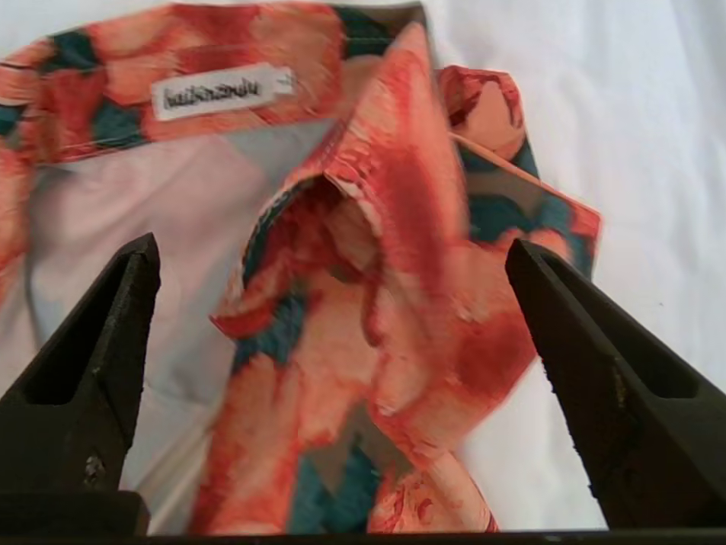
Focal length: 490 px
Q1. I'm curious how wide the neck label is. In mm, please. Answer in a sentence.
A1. My estimate is 17 mm.

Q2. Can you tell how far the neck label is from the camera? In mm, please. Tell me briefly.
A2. 205 mm from the camera.

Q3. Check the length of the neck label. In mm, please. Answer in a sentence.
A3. It's 61 mm long.

